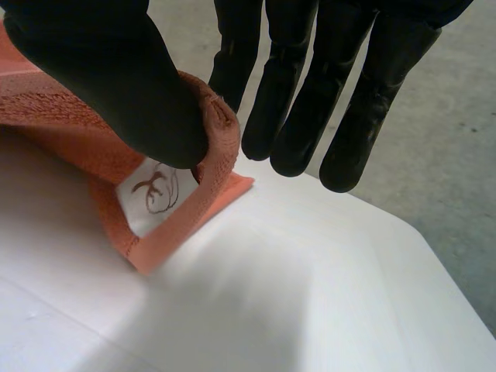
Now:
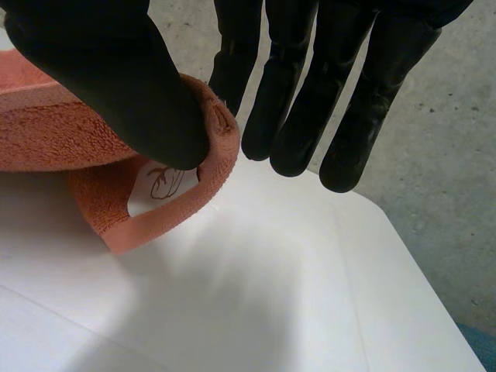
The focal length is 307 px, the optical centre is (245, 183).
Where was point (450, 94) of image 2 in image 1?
[493, 114]
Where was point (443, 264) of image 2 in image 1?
[488, 293]
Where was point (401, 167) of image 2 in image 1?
[440, 188]
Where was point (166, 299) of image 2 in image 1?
[218, 332]
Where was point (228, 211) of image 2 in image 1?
[268, 235]
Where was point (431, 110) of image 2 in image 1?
[473, 130]
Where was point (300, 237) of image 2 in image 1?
[341, 264]
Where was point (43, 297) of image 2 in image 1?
[104, 329]
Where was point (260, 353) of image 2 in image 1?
out of view
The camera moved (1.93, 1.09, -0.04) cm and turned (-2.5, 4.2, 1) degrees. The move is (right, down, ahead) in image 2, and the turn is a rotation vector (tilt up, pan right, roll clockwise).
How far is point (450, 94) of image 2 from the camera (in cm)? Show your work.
Match in image 1: (493, 114)
Lens distortion: small
Corrected for the turn = (493, 114) rotated by (2.5, -4.2, -1) degrees = (459, 100)
Disparity in x = 459 - 450 = 9 px, too small to triangulate
Estimated depth ~ 57.3 cm
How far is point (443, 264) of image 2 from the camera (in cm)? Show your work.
Match in image 1: (488, 293)
Lens distortion: small
Corrected for the turn = (488, 293) rotated by (2.5, -4.2, -1) degrees = (452, 269)
Disparity in x = 452 - 443 = 9 px, too small to triangulate
Estimated depth ~ 67.8 cm
